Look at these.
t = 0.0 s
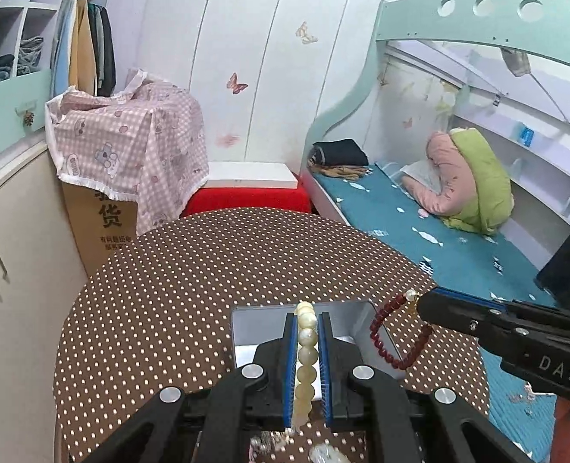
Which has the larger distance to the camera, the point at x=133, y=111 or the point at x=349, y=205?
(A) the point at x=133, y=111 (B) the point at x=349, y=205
(B)
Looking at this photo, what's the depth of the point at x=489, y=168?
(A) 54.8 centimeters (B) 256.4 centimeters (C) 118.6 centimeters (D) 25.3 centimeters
(C)
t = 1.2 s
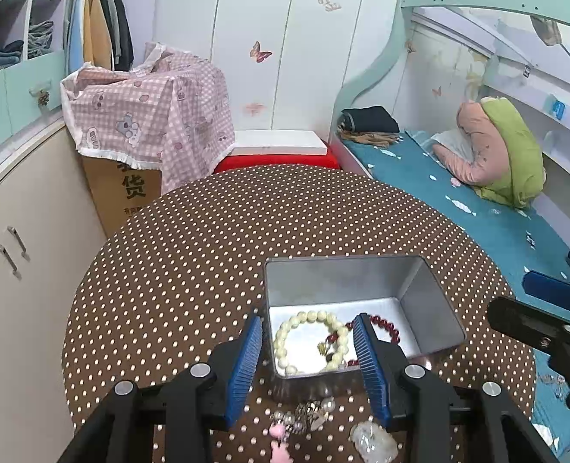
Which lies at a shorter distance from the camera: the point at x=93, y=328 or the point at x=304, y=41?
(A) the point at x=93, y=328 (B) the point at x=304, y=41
(A)
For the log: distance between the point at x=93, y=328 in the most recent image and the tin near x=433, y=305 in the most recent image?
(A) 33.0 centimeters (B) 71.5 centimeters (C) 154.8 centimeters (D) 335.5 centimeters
(A)
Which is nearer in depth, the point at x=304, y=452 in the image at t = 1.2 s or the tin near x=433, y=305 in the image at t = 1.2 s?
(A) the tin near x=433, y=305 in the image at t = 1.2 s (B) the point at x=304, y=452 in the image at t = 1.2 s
(B)
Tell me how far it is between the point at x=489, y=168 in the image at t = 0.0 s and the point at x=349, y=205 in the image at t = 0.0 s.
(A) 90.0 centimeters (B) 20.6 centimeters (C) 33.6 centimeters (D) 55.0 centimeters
(A)
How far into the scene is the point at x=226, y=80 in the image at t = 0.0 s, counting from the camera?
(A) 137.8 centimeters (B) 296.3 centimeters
(A)
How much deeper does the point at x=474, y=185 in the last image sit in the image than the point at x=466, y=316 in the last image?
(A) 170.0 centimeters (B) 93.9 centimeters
(B)
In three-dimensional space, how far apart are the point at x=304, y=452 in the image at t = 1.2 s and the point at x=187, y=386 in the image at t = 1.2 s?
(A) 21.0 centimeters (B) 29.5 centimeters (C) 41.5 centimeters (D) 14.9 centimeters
(D)
